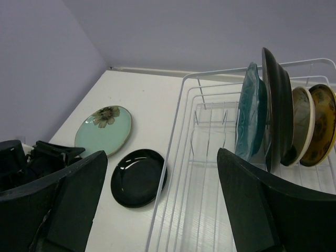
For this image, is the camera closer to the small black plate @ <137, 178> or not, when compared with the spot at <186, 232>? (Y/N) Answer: N
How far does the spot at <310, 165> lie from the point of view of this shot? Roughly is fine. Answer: 35 cm
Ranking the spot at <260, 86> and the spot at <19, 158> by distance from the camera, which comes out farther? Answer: the spot at <19, 158>
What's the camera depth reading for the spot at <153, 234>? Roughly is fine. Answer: 43 cm
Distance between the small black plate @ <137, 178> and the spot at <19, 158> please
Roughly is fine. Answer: 25 cm
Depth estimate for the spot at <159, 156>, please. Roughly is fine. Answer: 51 cm
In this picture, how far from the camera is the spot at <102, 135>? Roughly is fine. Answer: 64 cm
